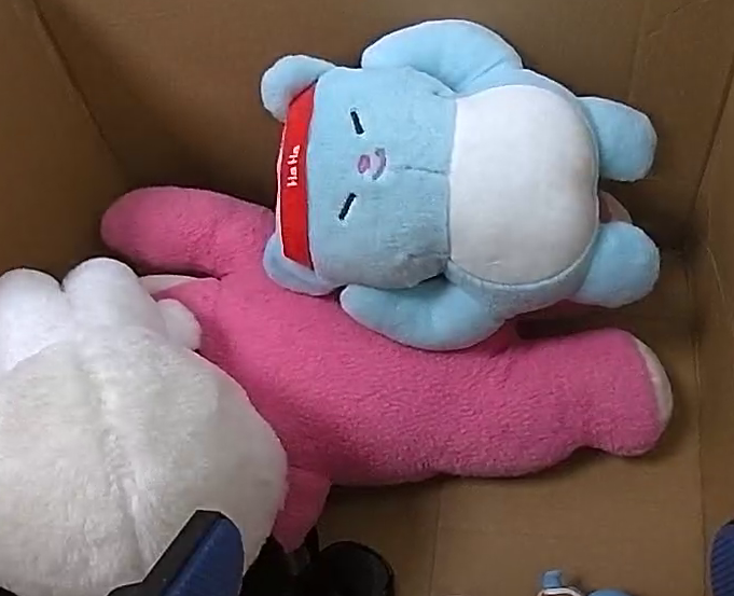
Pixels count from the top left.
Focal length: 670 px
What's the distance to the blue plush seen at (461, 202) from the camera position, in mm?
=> About 307 mm from the camera.
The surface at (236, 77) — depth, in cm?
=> It's 39.7 cm away.
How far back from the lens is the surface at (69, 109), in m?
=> About 0.416 m.
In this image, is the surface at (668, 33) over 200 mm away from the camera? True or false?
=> true
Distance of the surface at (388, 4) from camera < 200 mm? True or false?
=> false
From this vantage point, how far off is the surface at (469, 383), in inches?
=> I'd say 14.2 in.
